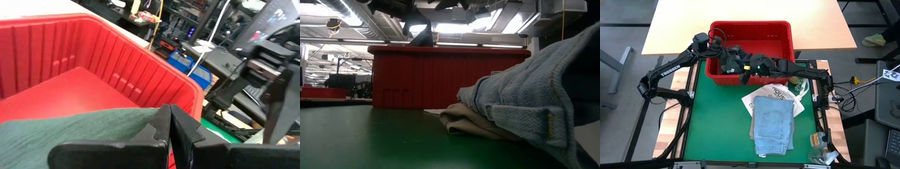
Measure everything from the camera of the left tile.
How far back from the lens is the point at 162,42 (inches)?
Approximately 131.2 inches.
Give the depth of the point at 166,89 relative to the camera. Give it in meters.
Depth: 0.498 meters.
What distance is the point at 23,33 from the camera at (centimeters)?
That's 32.0 centimeters.
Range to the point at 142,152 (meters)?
0.035 meters or so.
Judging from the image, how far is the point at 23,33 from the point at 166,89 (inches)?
roughly 15.2 inches
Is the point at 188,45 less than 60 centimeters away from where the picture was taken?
No.
